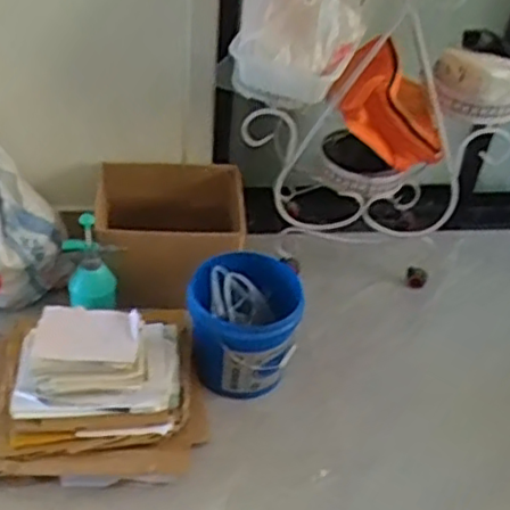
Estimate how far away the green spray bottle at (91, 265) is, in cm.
173.6
